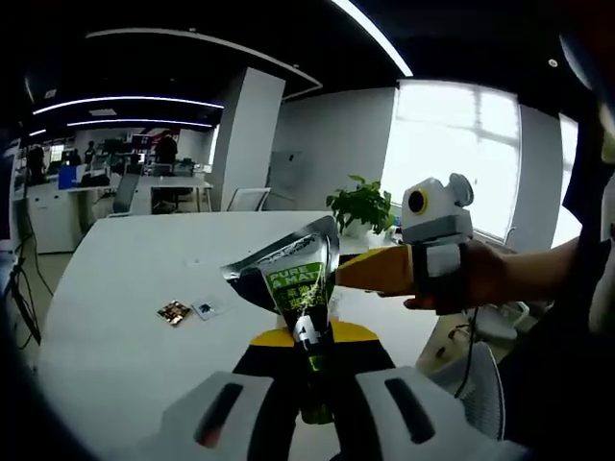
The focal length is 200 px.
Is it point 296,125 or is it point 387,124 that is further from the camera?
point 296,125

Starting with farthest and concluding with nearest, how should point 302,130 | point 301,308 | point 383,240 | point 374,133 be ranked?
point 302,130
point 374,133
point 383,240
point 301,308

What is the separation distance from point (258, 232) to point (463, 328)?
1898 mm

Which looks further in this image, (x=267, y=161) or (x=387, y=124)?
(x=267, y=161)

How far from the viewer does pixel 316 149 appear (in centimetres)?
320.8

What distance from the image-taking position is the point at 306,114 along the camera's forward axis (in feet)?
10.913

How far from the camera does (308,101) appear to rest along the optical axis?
10.747 ft

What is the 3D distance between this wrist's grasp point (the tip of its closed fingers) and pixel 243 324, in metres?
0.308

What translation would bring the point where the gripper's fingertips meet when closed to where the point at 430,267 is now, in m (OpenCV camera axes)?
(0.090, -0.023, 0.004)

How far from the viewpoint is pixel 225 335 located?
319mm

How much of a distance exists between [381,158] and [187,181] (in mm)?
2661

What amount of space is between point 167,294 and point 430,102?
3014mm

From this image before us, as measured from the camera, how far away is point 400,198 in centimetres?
240.0

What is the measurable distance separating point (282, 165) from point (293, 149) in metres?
0.385

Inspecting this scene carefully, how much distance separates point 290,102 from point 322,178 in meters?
1.958

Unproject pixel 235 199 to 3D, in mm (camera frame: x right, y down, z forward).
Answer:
(-488, -196, 1241)

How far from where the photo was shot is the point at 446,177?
6.389 feet

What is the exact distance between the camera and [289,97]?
3516 mm

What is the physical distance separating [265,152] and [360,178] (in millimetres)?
2330

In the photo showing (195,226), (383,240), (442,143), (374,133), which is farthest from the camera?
(374,133)

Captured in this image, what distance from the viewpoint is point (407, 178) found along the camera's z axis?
2.303 m

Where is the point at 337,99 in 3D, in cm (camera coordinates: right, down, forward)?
(44.1, -216.6, 285.4)

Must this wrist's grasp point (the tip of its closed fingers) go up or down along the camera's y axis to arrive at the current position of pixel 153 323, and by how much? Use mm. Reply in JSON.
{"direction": "down", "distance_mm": 135}

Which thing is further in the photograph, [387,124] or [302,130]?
[302,130]

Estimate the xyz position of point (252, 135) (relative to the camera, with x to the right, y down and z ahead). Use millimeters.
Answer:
(-889, -1410, 2733)

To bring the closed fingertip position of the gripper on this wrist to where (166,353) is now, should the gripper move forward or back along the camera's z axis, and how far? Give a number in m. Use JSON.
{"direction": "forward", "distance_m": 0.104}

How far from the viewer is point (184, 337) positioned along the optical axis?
0.916 ft
